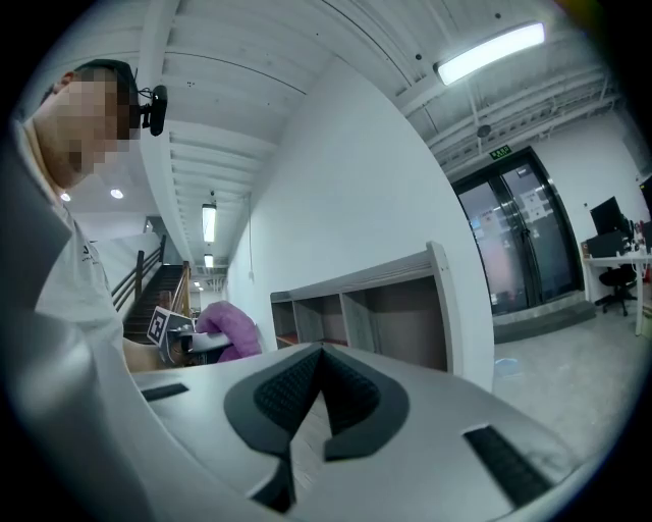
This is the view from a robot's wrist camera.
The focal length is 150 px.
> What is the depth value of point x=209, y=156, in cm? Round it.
roughly 129 centimetres
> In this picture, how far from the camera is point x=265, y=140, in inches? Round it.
roughly 51 inches
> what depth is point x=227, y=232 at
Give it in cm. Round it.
roughly 291 centimetres
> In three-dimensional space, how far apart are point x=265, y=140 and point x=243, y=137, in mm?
roughly 223 millimetres
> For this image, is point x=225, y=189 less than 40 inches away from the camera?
no
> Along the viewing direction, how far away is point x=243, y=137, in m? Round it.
roughly 1.18 metres
